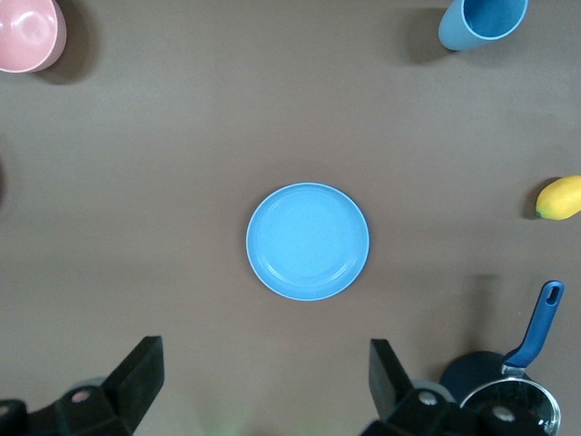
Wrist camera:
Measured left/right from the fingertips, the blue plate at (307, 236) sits 4 cm to the right.
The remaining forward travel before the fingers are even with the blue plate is 42 cm.
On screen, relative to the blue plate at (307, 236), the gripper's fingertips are lower.
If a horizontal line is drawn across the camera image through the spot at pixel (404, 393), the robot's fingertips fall above it.
